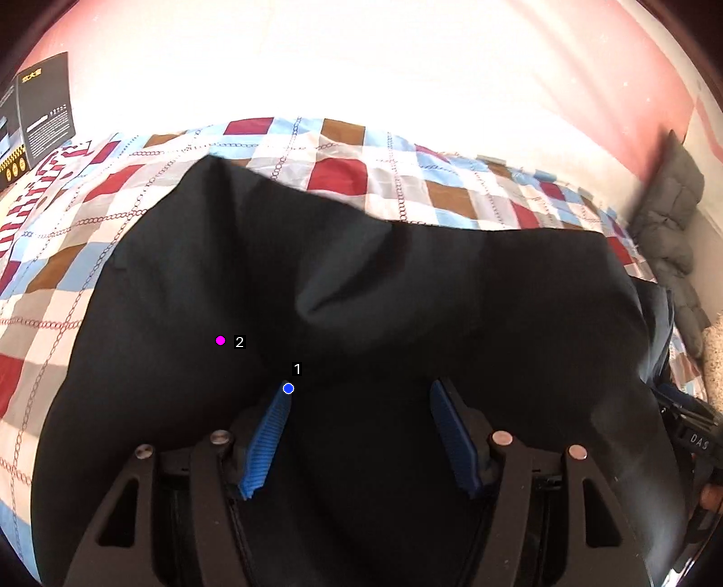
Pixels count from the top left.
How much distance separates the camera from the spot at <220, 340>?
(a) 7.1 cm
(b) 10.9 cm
b
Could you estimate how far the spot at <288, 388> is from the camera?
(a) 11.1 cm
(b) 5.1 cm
a
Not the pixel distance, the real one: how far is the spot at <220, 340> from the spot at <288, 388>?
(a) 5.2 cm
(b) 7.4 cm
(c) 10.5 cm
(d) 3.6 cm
d
